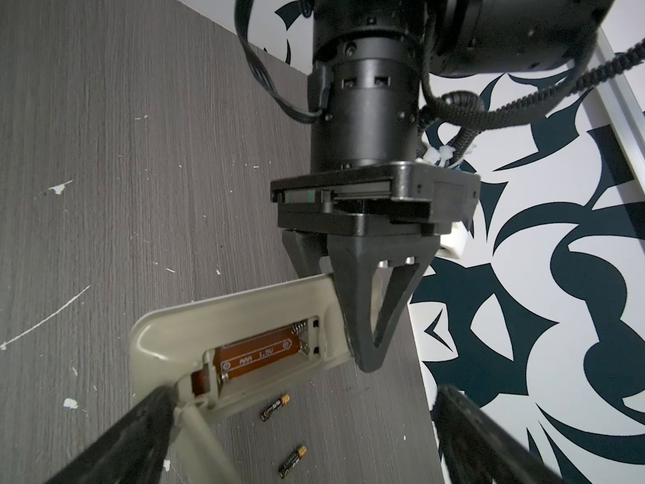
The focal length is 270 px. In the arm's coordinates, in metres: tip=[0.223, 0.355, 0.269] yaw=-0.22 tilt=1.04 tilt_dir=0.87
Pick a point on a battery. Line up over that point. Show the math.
Battery: pixel (271, 409)
Spot straight below the gripper: (261, 395)
Error right in the picture ≈ 0.149 m
Error up in the picture ≈ -0.034 m
Picture right, in the arm's axes = (cos(yaw), sin(yaw)) = (cos(-0.22), sin(-0.22)) = (0.976, -0.218)
Picture up, in the arm's axes = (-sin(yaw), cos(yaw)) = (0.218, 0.976)
Move = error right · picture right + error up · picture up = 0.149 · (0.976, -0.218) + (-0.034) · (0.218, 0.976) = (0.138, -0.066) m
Goal = tip + move = (0.223, 0.355) + (0.138, -0.066) = (0.361, 0.289) m
Distance to move = √(0.138² + (-0.066)²) = 0.153 m
Lined up before moving (within 0.02 m)? 0.153 ≥ 0.02, so no
